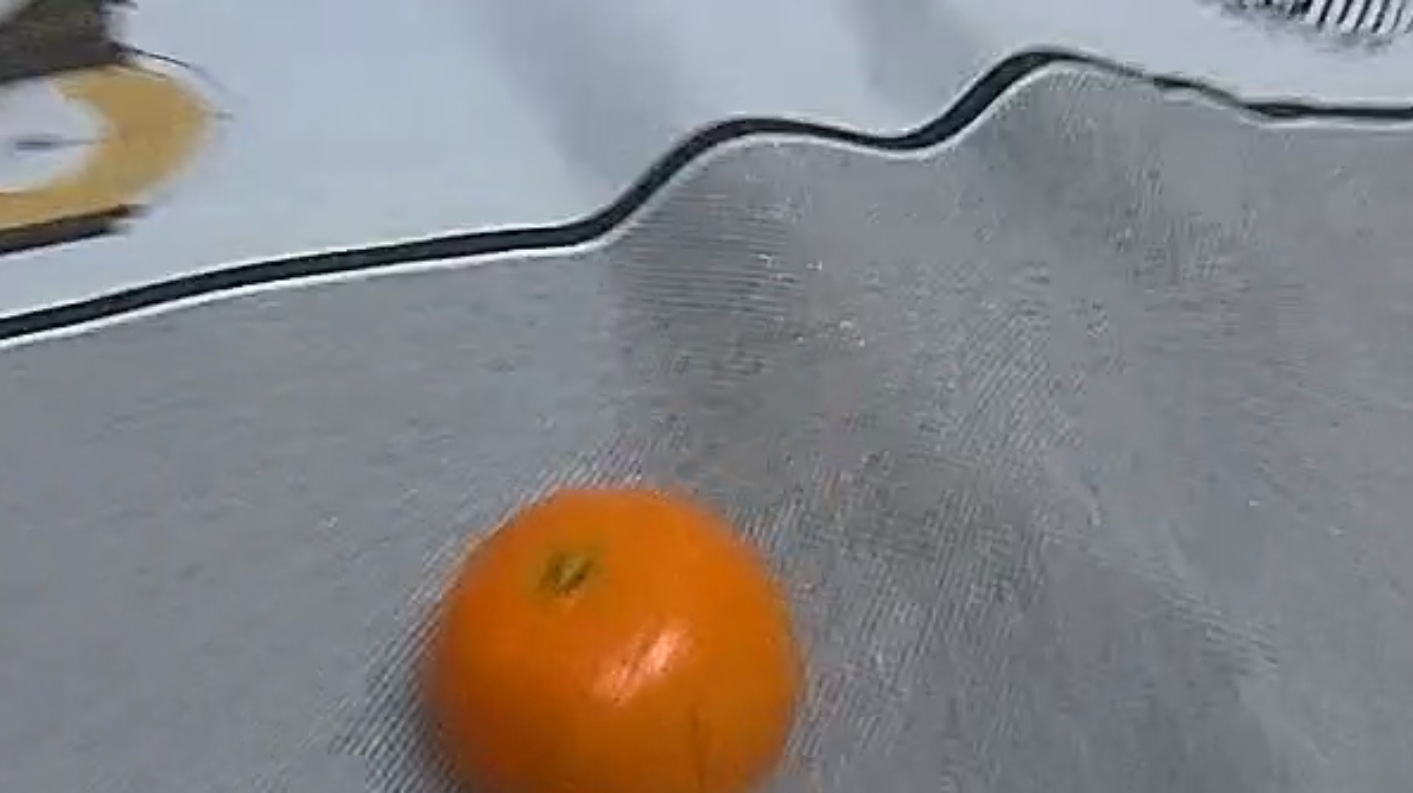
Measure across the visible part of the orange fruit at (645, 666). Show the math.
Physical size ≈ 4.1 cm
Edges: (415, 687), (801, 652)
Apparent size = √((801 - 415)² + (687 - 652)²) = 388 px
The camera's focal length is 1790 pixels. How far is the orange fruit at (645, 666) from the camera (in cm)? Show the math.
Distance = focal length · physical size / apparent size = 1790 · 4.1 / 388 = 18.9 cm
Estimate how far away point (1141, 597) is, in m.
0.203
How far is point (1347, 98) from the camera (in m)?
0.283
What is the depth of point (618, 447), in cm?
22.7
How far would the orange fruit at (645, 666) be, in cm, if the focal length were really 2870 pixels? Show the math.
Distance = focal length · physical size / apparent size = 2870 · 4.1 / 388 = 30.3 cm
